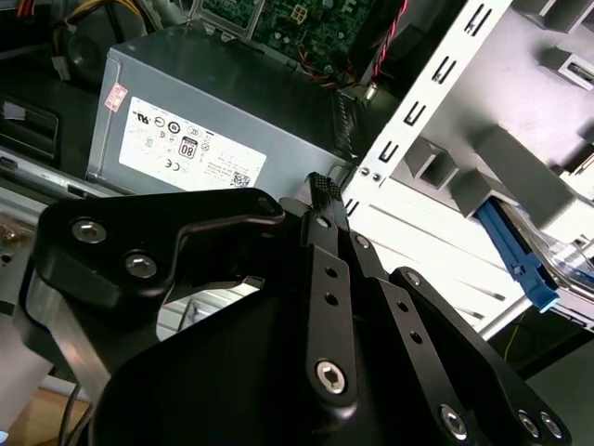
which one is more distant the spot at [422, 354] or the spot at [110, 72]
The spot at [110, 72] is further.
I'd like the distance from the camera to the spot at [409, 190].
The camera is 39.0 cm from the spot at [409, 190].
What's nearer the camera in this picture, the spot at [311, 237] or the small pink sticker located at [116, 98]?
The spot at [311, 237] is the nearer one.
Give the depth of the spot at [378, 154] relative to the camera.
It's 18.6 cm away.
